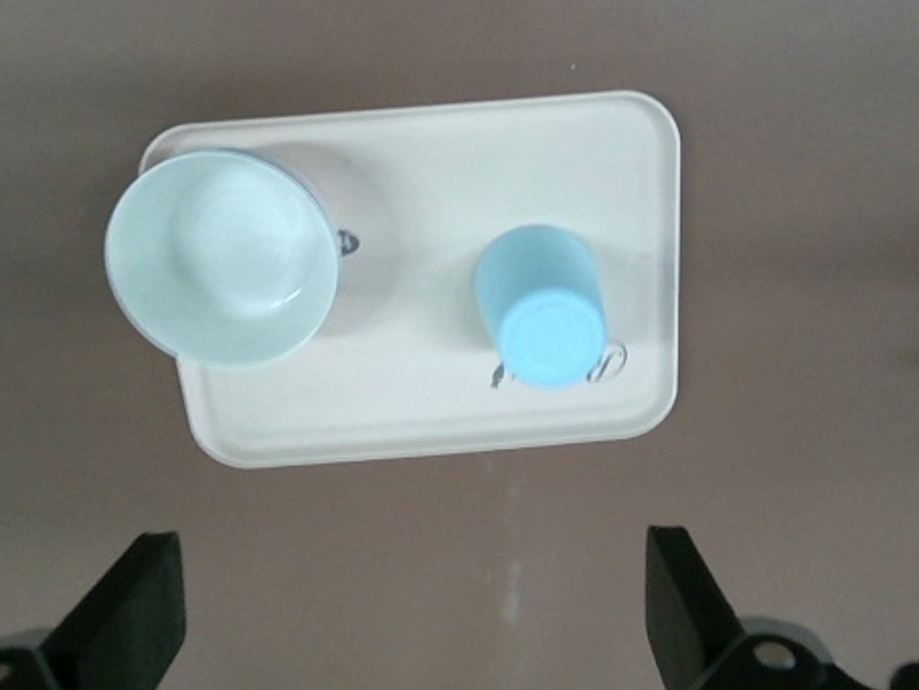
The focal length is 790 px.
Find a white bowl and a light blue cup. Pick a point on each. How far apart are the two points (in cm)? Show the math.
White bowl: pixel (221, 243), depth: about 44.7 cm
Light blue cup: pixel (535, 274), depth: about 41.0 cm
Offset in the image plane: about 17.6 cm
Depth offset = 44.7 - 41.0 = 3.7 cm
Straight-line distance = sqrt(offset in the image plane^2 + depth offset^2) = sqrt(17.6^2 + 3.7^2) = 18.0 cm
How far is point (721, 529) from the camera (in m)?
0.541
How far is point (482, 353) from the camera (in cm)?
49.2
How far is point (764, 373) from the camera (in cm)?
50.4
